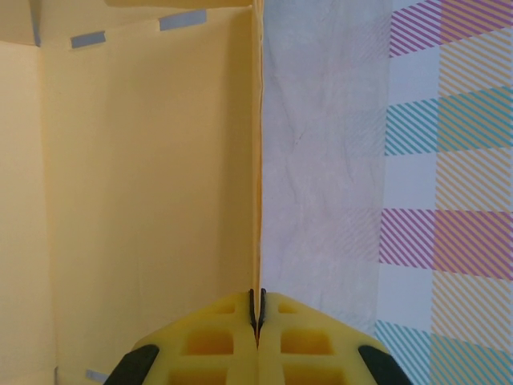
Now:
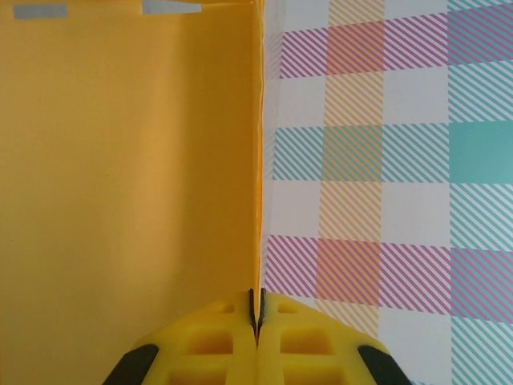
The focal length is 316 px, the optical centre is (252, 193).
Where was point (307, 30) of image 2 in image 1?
[417, 4]
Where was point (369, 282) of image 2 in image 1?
[498, 255]
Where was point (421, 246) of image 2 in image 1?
out of view
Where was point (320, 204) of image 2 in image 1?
[436, 175]
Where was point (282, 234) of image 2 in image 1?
[396, 207]
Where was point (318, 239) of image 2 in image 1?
[435, 211]
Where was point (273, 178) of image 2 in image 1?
[385, 154]
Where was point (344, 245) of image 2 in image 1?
[465, 216]
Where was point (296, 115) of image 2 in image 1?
[408, 91]
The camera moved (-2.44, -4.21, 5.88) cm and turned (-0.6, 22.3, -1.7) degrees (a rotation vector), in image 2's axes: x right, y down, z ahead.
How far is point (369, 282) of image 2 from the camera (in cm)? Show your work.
Match in image 1: (498, 255)
Lens distortion: small
Without the rotation = (498, 255) rotated by (0.6, -22.3, 1.7) degrees = (339, 245)
Shift in y = 245 - 282 = -37 px
Pixels from centre = 245 - 193 = 52 px
Depth = (focal length * move down - pixels from centre * move ahead) / shift = (316 * (-4.21) - 52 * 5.88) / (-37) = (-1330.36 - 305.76) / (-37) = -1636.12 / (-37) = 44.2 cm
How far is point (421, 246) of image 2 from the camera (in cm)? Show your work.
Match in image 1: out of view, so can't triangulate
Estimated depth: about 43.1 cm
